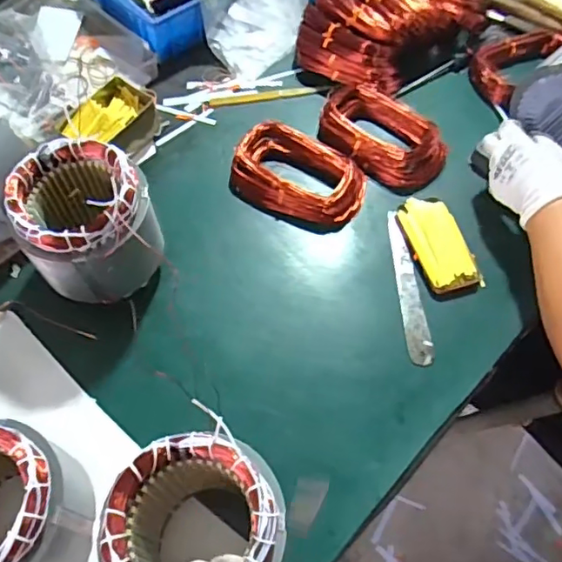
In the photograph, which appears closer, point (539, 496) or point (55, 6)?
point (55, 6)

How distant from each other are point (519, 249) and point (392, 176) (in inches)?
8.24

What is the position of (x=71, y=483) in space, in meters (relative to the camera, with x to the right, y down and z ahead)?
(-0.215, 0.208, 0.578)

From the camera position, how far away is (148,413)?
68.8 centimetres

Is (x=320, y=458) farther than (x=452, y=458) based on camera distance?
No

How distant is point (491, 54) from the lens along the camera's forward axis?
96.8 centimetres

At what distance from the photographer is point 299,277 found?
77.6 cm

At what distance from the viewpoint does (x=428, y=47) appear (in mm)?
1002

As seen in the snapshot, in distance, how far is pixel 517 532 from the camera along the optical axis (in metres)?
1.34

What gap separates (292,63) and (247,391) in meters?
0.58

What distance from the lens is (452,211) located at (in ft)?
2.67

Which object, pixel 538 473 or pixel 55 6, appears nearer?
pixel 55 6

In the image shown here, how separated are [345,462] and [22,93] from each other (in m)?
0.73

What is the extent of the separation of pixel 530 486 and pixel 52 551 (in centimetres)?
119.8

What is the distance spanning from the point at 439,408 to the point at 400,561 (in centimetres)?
81.1

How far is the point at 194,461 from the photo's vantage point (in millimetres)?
506

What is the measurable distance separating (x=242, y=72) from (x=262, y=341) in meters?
0.48

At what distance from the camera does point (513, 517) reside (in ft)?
4.44

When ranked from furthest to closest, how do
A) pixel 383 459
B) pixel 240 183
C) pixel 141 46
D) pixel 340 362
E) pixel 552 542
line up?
1. pixel 552 542
2. pixel 141 46
3. pixel 240 183
4. pixel 340 362
5. pixel 383 459

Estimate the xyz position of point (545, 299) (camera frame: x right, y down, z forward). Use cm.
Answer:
(31.5, 2.2, 67.2)

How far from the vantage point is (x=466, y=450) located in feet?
4.64

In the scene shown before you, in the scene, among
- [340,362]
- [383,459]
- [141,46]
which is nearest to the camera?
[383,459]

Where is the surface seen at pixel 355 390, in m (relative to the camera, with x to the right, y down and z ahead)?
(0.091, 0.134, 0.692)
